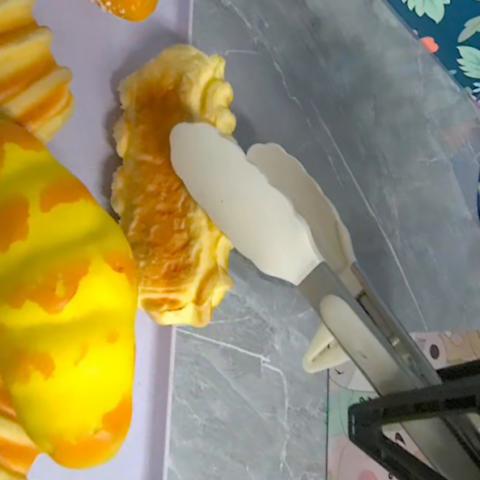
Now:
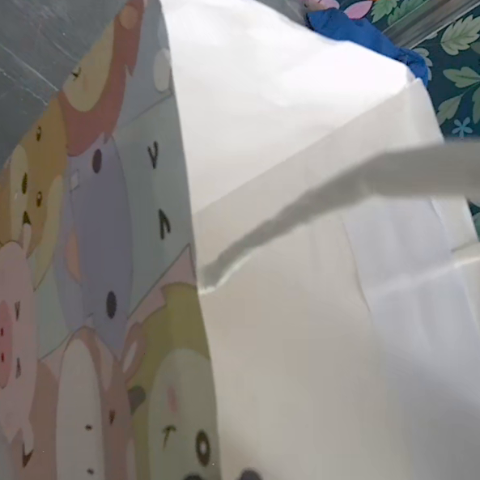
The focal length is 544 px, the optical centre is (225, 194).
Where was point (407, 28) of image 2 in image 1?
out of view
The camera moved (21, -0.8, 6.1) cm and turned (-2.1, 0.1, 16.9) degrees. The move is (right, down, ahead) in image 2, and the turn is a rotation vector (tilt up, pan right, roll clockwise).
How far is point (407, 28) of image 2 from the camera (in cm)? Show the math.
Same point in image 1: out of view, so can't triangulate
Estimated depth: about 81.2 cm
